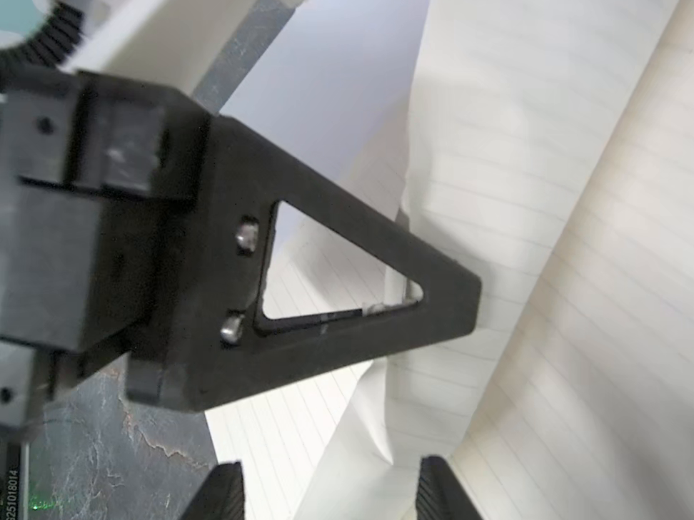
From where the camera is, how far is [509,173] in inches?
5.34

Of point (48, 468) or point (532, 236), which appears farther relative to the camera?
point (48, 468)

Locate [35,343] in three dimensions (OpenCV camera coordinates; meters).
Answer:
(-0.055, 0.014, 0.084)

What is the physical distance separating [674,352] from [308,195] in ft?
0.35

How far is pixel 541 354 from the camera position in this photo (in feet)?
0.51

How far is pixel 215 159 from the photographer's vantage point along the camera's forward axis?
10.5cm

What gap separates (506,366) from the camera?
0.16 m

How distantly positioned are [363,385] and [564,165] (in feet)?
0.27

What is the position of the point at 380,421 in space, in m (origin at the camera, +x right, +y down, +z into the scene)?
(0.009, 0.042, 0.140)

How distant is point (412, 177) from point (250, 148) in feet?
0.16

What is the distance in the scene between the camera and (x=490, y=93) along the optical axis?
134mm

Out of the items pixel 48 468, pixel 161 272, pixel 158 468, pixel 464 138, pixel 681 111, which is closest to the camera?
pixel 161 272

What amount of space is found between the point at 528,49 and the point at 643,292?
0.07 m

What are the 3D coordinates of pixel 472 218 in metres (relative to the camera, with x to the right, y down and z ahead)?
(0.035, -0.011, 0.136)

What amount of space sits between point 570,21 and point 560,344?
0.295 feet

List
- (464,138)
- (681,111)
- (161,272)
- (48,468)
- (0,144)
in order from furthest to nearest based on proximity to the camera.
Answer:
(48,468), (681,111), (464,138), (161,272), (0,144)

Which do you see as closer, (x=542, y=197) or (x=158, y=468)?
(x=542, y=197)

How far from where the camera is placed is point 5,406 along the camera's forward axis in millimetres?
84

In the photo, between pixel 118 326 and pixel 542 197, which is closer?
pixel 118 326

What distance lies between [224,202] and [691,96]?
0.15 meters

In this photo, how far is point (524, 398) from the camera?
0.15 metres

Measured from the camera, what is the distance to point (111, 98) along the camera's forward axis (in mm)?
84

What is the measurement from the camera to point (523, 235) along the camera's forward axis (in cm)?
13.9
